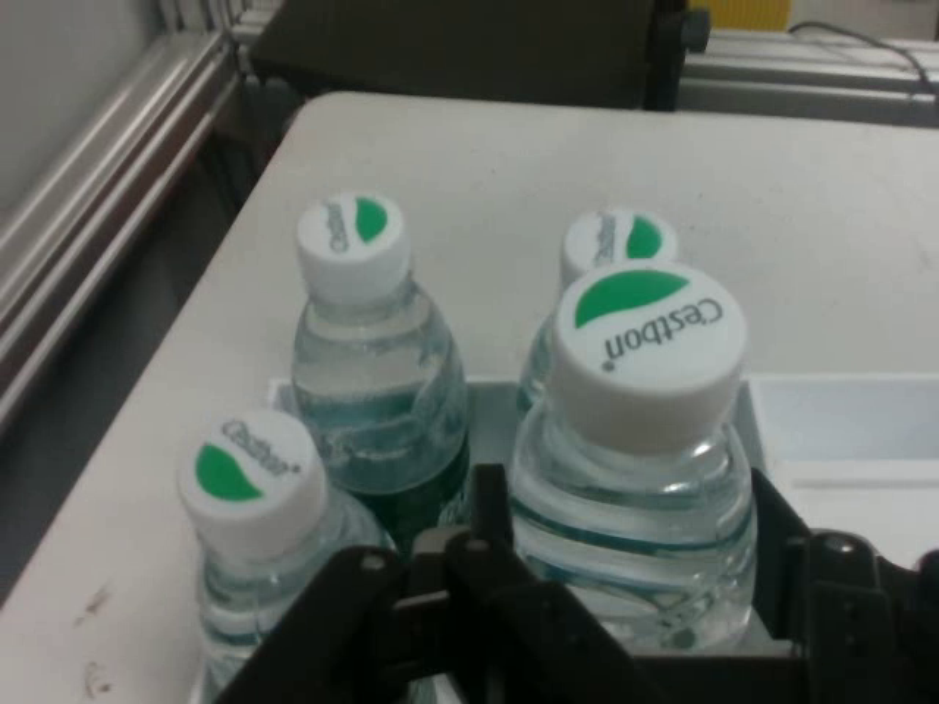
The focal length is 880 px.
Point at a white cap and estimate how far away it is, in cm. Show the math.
Pixel: (354, 248)
Edges: (298, 248), (410, 248)
Span in pixels = 410 − 298 = 112 px
Real span ≈ 3.1 cm
Distance = focal length × real span ÷ span in pixels = 880 × 3.1 ÷ 112 = 24.4 cm
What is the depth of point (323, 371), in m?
0.271
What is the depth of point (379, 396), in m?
0.275
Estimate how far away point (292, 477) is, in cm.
19.7
